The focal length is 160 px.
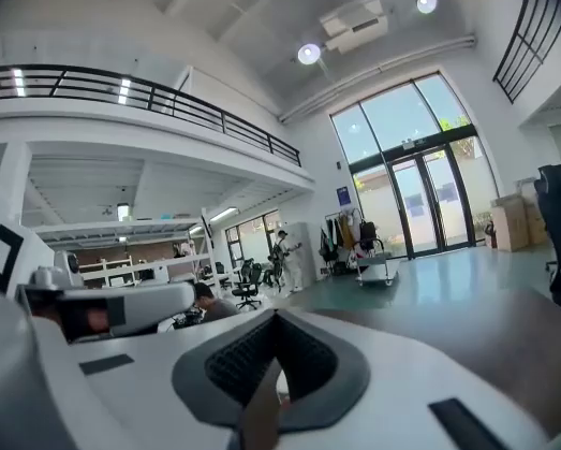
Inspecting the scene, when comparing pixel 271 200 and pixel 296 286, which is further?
pixel 271 200

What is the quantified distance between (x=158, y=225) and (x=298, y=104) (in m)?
4.759

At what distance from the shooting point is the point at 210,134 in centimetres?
198.4

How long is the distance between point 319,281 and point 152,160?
4.066 meters

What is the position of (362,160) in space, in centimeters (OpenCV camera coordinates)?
(217.6, -172.2, 390.7)

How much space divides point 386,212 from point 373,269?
1587 mm

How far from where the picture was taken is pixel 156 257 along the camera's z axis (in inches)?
199.57

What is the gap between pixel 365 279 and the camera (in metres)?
2.566

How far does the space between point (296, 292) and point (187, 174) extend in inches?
132.74

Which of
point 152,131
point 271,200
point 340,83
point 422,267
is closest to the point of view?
point 152,131

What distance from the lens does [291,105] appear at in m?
4.538

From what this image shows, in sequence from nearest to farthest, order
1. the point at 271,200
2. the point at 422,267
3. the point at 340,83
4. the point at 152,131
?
the point at 152,131 < the point at 422,267 < the point at 340,83 < the point at 271,200

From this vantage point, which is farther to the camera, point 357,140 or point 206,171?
point 357,140

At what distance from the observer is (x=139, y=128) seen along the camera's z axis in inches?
50.65

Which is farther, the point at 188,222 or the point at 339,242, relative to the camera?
the point at 339,242

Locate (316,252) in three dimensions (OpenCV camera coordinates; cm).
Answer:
(104.2, 79.4, 450.1)

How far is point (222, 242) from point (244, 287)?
10.820 feet

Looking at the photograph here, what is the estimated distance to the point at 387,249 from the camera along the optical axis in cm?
368.0

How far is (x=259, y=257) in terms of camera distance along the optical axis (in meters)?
6.052

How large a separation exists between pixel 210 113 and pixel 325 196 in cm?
331.1

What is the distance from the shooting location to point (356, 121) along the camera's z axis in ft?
12.781

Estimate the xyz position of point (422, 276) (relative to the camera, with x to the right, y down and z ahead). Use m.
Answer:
(2.547, 0.908, 2.288)

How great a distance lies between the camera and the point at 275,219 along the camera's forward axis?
5573mm
